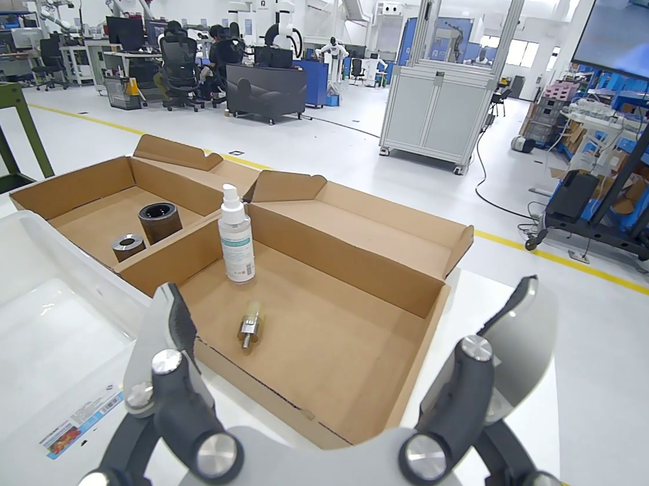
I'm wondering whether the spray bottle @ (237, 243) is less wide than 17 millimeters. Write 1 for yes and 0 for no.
0
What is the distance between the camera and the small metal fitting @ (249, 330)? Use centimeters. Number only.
33
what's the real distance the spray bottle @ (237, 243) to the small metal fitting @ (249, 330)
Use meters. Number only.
0.12
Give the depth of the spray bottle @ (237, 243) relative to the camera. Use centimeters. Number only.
37
